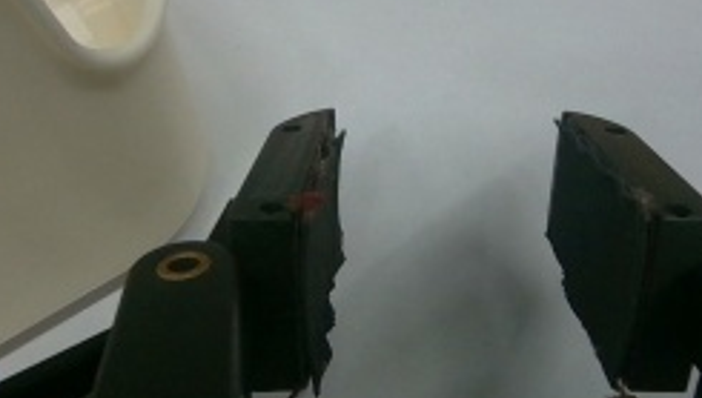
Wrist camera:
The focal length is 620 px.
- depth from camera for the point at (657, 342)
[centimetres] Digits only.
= 7.1
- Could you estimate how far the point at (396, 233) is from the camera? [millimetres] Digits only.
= 128
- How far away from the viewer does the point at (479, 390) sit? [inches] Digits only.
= 4.4
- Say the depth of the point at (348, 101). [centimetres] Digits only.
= 14.6
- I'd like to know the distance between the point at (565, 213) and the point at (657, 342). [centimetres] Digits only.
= 2.2
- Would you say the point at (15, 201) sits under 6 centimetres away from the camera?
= no
